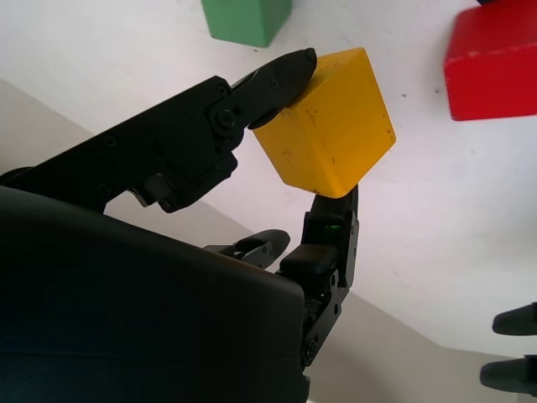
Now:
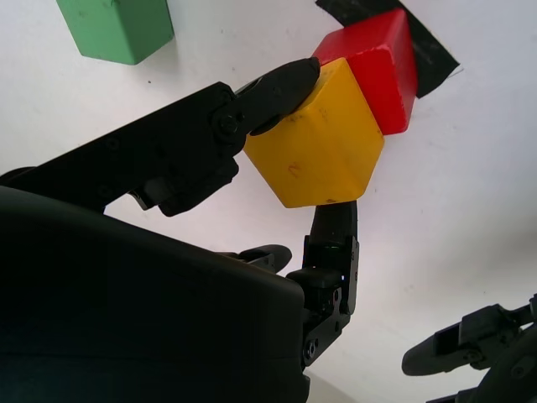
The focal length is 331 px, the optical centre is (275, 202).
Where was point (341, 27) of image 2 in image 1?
[477, 4]
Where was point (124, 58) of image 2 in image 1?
[257, 41]
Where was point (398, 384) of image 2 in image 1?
[451, 314]
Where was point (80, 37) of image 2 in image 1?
[214, 23]
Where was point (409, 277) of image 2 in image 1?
[488, 227]
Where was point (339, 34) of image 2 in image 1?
[476, 13]
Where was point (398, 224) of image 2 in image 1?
[488, 182]
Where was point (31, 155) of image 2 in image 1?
[118, 114]
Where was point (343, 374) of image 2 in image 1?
[397, 304]
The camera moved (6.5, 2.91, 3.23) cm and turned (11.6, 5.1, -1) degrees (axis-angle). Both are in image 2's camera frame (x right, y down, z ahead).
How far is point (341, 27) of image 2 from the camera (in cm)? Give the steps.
Same point in image 1: (477, 4)
Lens distortion: small
Without the rotation = (477, 4) rotated by (-11.6, -5.1, 1) degrees = (426, 95)
Parallax in x = 426 - 341 = 85 px
Pixels from centre = 426 - 275 = 151 px
Depth = (focal length · move right - pixels from centre · move ahead) / parallax = (331 · 6.5 - 151 · 3.23) / 85 = (2151.5 - 487.73) / 85 = 1663.77 / 85 = 19.6 cm
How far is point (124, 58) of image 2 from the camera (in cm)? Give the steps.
Same point in image 1: (257, 41)
Lens distortion: small
Without the rotation = (257, 41) rotated by (-11.6, -5.1, 1) degrees = (232, 116)
Parallax in x = 232 - 124 = 108 px
Pixels from centre = 232 - 275 = -43 px
Depth = (focal length · move right - pixels from centre · move ahead) / parallax = (331 · 6.5 - (-43) · 3.23) / 108 = (2151.5 - (-138.89)) / 108 = 2290.39 / 108 = 21.2 cm
